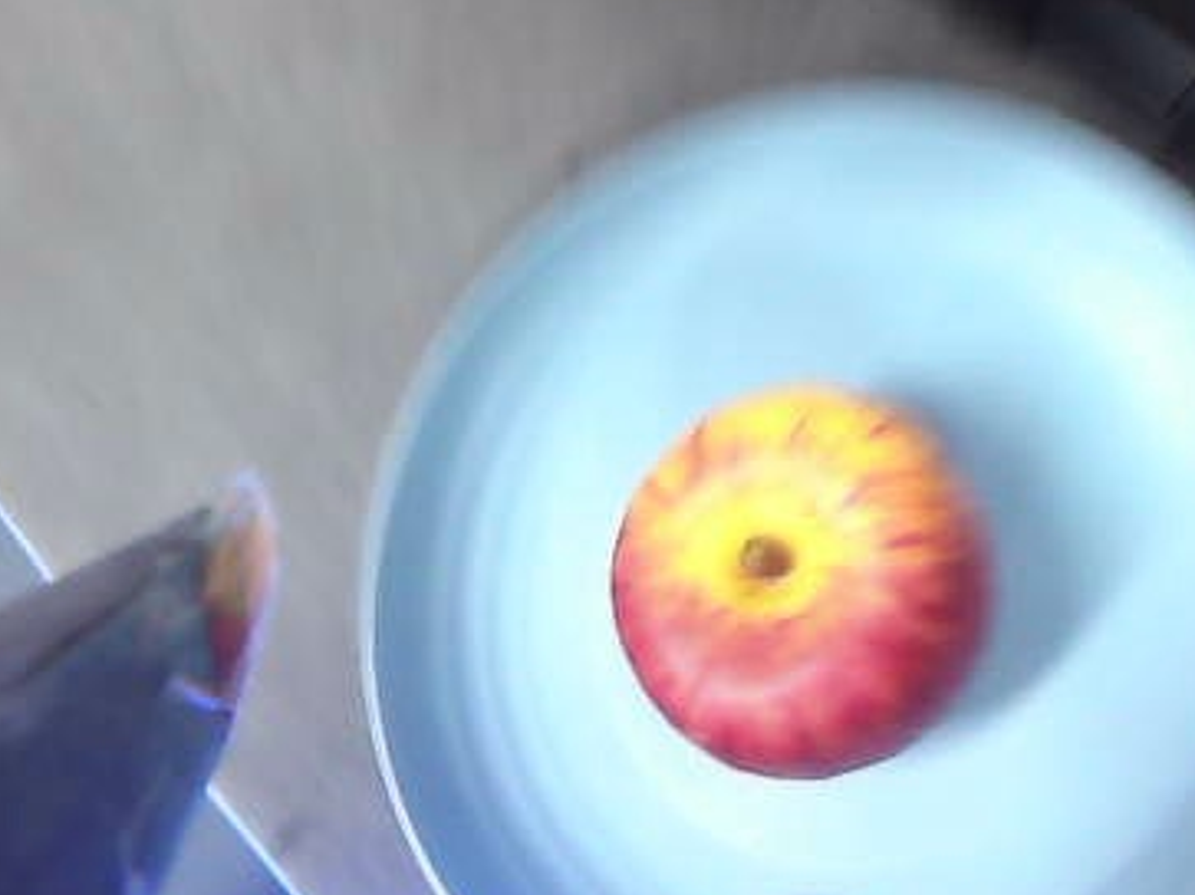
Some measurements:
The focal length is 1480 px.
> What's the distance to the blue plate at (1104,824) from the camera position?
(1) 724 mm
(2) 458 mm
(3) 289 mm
(3)
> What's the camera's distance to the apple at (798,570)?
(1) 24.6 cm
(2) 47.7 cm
(1)
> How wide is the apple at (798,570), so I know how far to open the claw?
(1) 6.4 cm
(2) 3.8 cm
(1)
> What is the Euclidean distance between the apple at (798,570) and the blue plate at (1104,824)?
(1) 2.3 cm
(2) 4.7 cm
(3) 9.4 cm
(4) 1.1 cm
(3)
